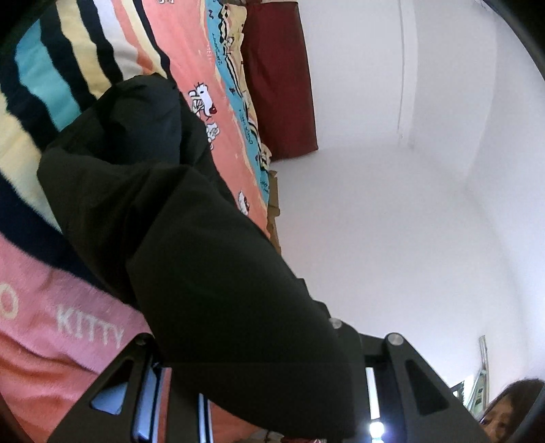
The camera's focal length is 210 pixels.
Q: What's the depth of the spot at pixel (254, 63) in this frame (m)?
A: I'd say 1.189 m.
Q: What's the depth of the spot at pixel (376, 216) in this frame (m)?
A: I'd say 1.384 m.
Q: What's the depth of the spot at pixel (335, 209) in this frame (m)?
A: I'd say 1.493 m.
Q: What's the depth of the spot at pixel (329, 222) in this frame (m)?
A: I'd say 1.432 m.
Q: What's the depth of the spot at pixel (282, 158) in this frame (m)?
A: I'd say 1.936 m.
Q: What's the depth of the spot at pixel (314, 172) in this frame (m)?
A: I'd say 1.789 m.
